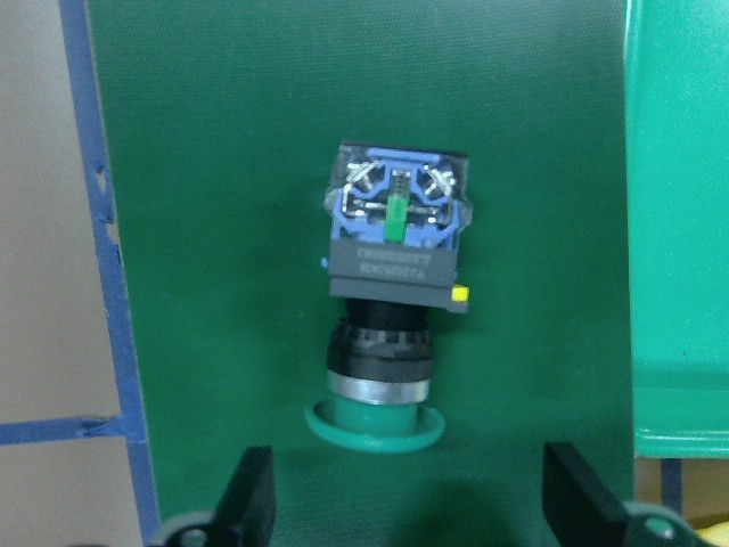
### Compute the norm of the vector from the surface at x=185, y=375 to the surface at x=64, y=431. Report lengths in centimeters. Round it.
12

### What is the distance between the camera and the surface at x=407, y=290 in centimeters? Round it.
13

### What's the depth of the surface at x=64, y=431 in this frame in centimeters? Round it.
23

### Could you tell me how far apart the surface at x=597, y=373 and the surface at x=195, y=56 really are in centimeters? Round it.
15

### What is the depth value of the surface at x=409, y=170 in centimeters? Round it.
13

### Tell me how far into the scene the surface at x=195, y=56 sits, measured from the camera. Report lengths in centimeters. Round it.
15

